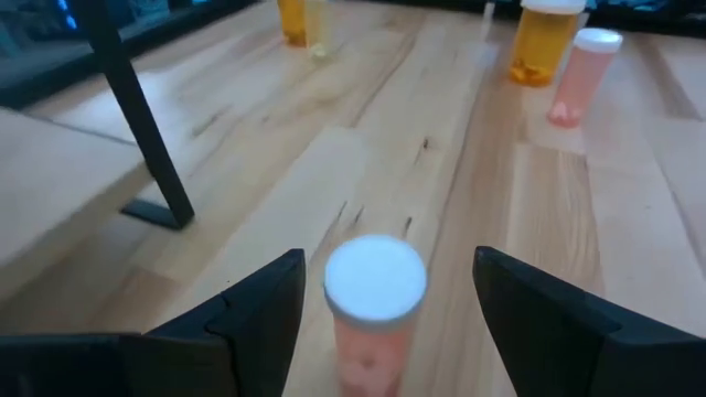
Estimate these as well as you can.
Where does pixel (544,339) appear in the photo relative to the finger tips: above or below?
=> Pixel (544,339) appears below the finger tips in the photo.
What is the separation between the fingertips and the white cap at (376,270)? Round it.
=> The distance separating the white cap at (376,270) from the fingertips is 2cm.
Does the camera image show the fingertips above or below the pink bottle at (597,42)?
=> The fingertips appear below the pink bottle at (597,42) in the camera image.
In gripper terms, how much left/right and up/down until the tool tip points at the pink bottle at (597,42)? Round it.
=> To face the pink bottle at (597,42) head-on, the hand should translate 14cm right and 7cm up.
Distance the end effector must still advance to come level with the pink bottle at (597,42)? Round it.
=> Measured along the approach axis, the fingertips are short of the pink bottle at (597,42) by 15cm.
